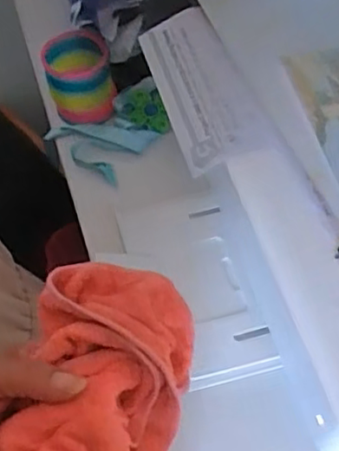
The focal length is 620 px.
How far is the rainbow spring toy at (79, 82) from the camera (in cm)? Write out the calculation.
Opposite edges: (71, 29), (95, 124)
True size ~ 12.5 cm
Apparent size = sqrt((95 - 71)**2 + (124 - 29)**2) = 98 px
Distance = focal length * true size / apparent size = 620 * 12.5 / 98 = 79.1 cm
